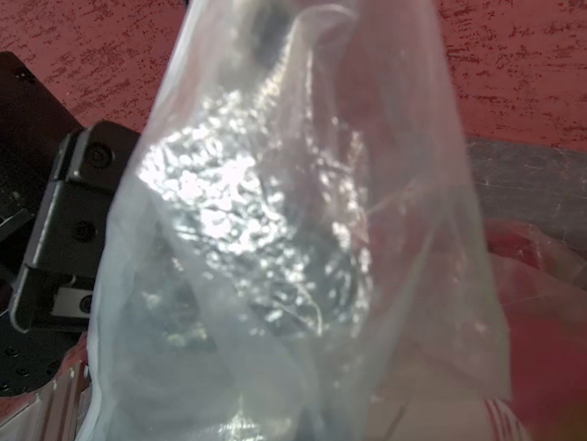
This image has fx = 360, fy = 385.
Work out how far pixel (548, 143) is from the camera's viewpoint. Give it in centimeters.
Depth: 48.6 cm.
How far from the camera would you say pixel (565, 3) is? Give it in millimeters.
Around 370 mm.
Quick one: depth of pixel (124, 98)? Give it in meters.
I'd estimate 0.558 m.
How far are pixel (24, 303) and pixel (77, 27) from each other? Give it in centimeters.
Around 51.5 cm, point to point.
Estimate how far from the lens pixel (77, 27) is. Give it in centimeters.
Roughly 51.3 cm from the viewpoint.
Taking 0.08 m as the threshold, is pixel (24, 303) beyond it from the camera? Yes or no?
yes
